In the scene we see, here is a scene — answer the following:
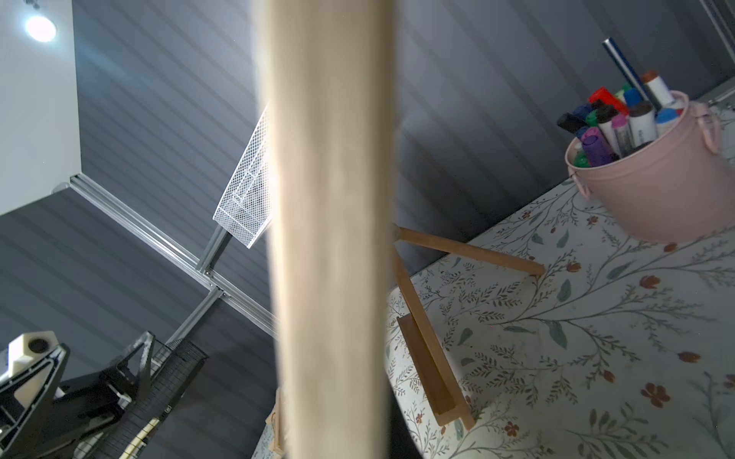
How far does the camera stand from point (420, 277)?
0.610 metres

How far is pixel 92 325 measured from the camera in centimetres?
70.4

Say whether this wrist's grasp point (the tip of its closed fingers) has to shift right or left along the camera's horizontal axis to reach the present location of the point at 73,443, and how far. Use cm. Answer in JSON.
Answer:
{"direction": "left", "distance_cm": 30.8}

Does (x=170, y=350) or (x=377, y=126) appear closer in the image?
(x=377, y=126)

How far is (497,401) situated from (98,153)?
42.51 inches

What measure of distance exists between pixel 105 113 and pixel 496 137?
928 millimetres

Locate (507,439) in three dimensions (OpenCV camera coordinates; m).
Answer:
(0.036, 0.048, 0.062)

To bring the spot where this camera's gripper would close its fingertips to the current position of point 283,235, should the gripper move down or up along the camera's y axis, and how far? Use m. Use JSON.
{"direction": "up", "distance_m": 0.048}

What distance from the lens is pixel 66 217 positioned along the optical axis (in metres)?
0.786

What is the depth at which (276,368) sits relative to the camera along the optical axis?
0.943 metres

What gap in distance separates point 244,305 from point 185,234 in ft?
1.016

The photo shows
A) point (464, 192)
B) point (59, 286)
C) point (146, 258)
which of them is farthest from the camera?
point (146, 258)

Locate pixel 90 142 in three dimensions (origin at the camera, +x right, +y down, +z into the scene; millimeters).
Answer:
(-767, -223, 740)

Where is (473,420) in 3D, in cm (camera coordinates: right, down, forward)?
(14.0, 21.7, 30.6)

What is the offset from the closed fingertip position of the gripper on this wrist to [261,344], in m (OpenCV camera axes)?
(-0.350, 0.362, 0.857)

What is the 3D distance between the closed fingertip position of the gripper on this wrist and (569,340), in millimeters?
309

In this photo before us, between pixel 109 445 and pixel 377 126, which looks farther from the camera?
pixel 109 445

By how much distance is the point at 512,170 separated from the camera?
1.556 feet

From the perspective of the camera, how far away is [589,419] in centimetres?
23.4

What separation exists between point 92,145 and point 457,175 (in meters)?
1.004

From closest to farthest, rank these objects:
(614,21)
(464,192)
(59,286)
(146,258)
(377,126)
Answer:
(377,126)
(614,21)
(464,192)
(59,286)
(146,258)

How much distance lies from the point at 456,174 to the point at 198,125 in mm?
592

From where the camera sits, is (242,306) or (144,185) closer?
(144,185)

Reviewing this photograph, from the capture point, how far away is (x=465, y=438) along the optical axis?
1.013 feet

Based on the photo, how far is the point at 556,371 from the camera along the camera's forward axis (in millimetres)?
276

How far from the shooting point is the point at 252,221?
1.833ft

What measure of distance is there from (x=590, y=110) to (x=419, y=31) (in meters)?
0.259
